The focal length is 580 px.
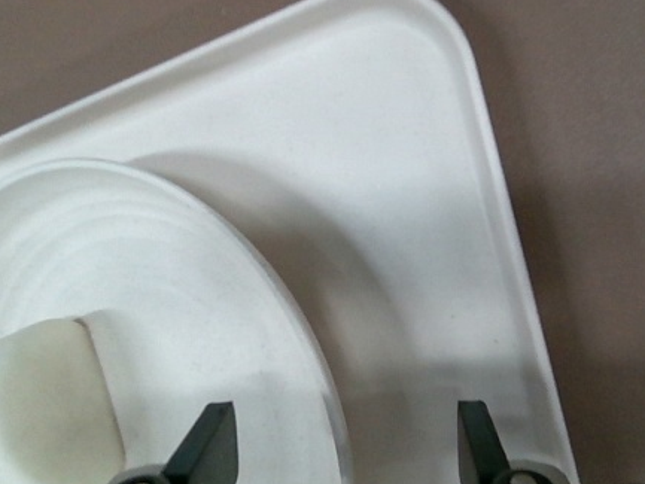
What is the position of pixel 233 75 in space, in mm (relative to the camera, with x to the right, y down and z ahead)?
(-29, -56, 193)

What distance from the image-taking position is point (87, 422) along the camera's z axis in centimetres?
21.3

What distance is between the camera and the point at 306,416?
0.609ft

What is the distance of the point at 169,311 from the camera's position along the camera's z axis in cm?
20.7

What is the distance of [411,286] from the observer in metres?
0.168

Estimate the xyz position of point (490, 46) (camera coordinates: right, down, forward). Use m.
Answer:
(0.048, -0.056, 0.159)

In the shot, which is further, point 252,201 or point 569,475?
point 252,201

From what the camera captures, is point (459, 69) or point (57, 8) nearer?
point (459, 69)

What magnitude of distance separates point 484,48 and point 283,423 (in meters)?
0.132

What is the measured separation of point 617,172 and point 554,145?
0.71 inches

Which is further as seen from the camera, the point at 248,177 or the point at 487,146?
the point at 248,177

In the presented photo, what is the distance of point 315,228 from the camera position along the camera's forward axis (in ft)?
0.598

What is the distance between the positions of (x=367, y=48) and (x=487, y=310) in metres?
0.084

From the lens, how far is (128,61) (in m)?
0.219

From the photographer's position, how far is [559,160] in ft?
0.502

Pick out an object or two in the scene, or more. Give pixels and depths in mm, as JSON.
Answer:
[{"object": "bun", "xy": [29, 401], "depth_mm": 201}]

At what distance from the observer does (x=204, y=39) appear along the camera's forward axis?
202 mm

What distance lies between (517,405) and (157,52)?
17.0 cm
